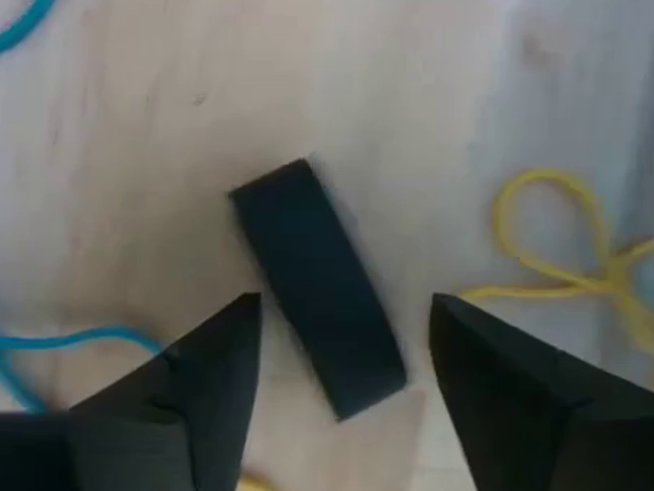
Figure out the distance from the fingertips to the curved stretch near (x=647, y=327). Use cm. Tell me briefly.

Something like 7.9 cm.

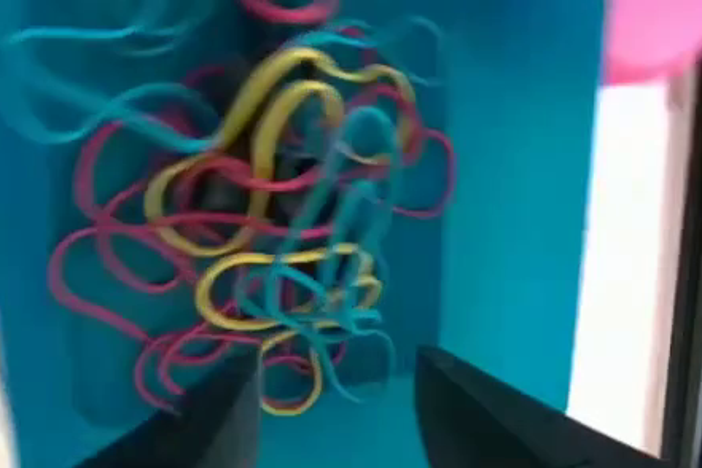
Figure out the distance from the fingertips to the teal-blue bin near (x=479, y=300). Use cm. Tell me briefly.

Something like 15.9 cm.

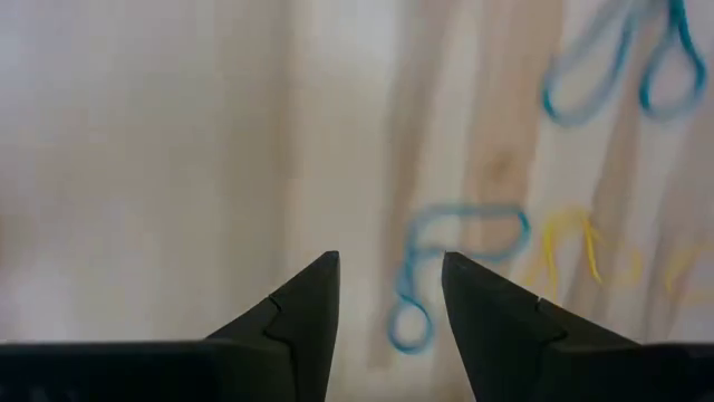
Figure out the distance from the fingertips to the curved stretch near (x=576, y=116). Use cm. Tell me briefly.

Something like 16.3 cm.

